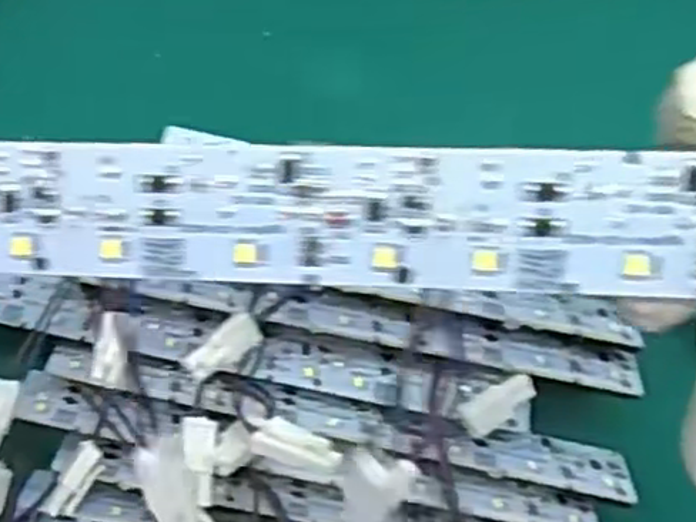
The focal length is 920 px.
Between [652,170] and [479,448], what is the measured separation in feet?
0.560

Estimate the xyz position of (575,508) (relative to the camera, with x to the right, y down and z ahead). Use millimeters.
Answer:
(71, 80, 319)

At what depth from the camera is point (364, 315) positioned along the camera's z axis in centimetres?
31.8

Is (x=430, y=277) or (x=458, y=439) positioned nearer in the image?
(x=430, y=277)

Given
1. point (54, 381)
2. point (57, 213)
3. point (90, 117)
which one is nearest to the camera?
point (57, 213)

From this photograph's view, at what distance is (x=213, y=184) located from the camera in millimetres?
160

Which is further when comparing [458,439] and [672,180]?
[458,439]

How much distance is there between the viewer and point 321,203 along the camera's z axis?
0.162 meters

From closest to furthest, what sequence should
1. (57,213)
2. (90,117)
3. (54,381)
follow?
(57,213) → (54,381) → (90,117)

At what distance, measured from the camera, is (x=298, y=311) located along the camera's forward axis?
1.019ft

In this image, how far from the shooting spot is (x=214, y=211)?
6.29 inches

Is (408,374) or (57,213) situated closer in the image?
(57,213)

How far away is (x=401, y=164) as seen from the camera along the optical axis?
0.531 ft

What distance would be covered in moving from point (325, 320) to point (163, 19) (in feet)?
0.427

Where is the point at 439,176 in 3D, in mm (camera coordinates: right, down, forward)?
(14, -14, 162)

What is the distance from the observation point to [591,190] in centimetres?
16.4

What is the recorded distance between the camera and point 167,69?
0.346m

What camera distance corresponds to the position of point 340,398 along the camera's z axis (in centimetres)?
31.9

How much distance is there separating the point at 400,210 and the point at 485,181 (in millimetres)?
14

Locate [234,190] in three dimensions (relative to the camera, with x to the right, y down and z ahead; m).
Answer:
(-0.020, -0.012, 0.160)

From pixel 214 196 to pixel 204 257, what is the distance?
0.43 inches

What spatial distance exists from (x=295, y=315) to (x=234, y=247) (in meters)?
0.149

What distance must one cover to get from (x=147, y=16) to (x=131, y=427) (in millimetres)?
153
